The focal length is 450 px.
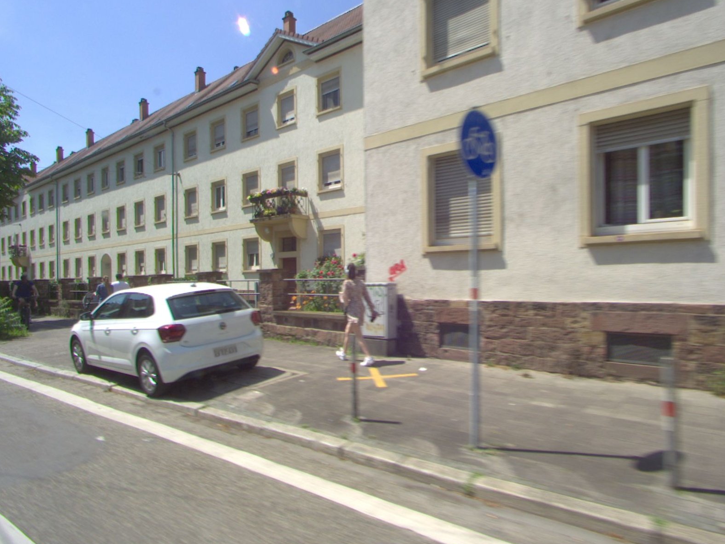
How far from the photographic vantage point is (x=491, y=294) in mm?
7186

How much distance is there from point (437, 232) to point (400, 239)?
73 cm

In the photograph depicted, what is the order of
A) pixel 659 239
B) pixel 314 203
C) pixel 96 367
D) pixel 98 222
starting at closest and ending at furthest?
pixel 659 239 < pixel 96 367 < pixel 314 203 < pixel 98 222

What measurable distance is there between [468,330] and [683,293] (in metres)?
3.08

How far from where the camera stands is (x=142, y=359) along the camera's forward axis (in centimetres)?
648

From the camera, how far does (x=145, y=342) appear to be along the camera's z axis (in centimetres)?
636

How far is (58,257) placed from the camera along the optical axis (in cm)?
4000

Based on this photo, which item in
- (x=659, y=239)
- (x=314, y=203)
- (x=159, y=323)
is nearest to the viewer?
(x=659, y=239)

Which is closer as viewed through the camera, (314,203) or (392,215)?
(392,215)

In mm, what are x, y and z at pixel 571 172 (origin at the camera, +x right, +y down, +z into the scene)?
(2997, -1375, 6370)

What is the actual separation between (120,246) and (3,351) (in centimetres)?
2300

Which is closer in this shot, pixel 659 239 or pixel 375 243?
pixel 659 239

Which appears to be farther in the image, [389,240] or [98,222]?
[98,222]

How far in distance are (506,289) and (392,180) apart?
116 inches

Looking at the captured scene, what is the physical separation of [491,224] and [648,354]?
9.50 feet

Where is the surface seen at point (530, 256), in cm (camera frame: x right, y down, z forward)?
(256, -24, 678)

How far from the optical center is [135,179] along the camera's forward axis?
2997 cm

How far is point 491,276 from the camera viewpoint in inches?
283

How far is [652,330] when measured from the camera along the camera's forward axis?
18.5ft

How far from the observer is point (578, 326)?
20.5 ft

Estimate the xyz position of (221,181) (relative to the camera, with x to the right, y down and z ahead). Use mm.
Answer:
(-7131, -4417, 23544)

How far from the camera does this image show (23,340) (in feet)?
39.2

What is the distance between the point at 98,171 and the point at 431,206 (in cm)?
3383
